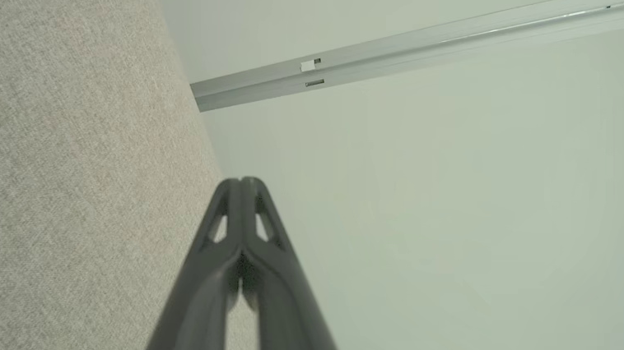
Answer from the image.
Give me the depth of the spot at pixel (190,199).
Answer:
34.5 centimeters
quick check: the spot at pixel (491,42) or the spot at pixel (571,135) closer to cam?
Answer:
the spot at pixel (491,42)
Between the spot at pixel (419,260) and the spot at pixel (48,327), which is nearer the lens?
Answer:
the spot at pixel (48,327)
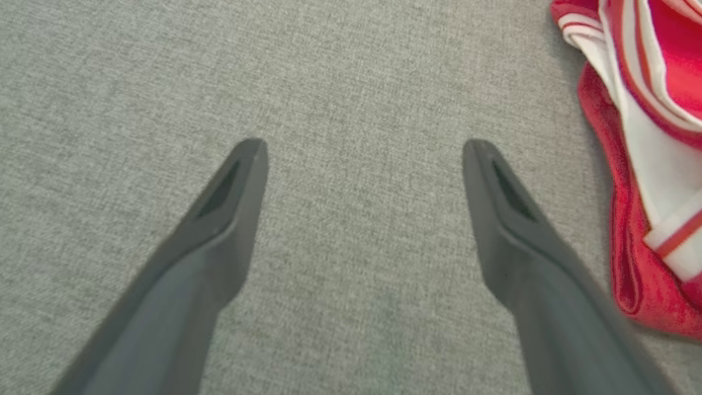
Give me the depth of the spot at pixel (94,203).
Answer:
14.2 centimeters
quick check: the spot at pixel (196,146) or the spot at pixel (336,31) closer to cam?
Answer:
the spot at pixel (196,146)
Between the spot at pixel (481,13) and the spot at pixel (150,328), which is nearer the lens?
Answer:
the spot at pixel (150,328)
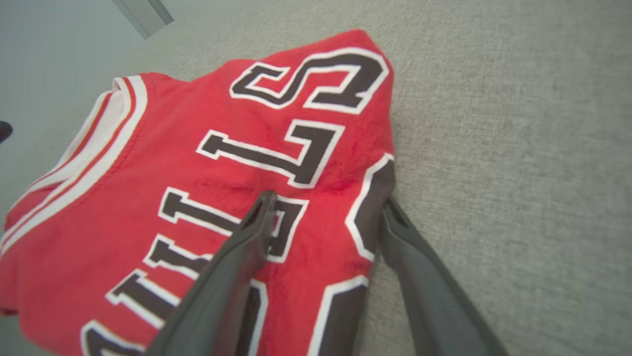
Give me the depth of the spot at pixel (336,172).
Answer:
9.2 centimeters
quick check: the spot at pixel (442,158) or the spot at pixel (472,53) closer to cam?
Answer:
the spot at pixel (442,158)
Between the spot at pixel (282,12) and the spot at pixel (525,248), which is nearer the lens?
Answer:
the spot at pixel (525,248)
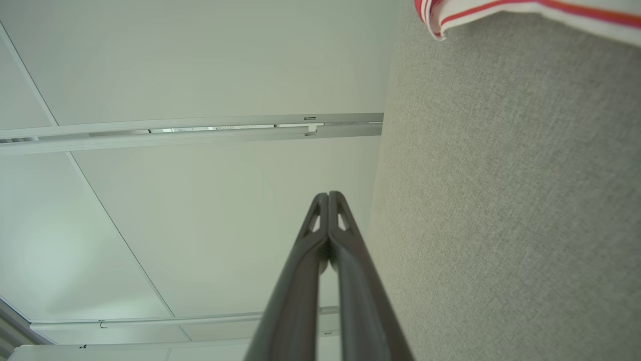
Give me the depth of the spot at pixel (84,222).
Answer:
87.5 centimeters
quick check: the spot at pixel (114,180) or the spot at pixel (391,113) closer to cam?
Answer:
the spot at pixel (391,113)
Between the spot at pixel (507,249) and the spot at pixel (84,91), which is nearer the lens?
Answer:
the spot at pixel (507,249)
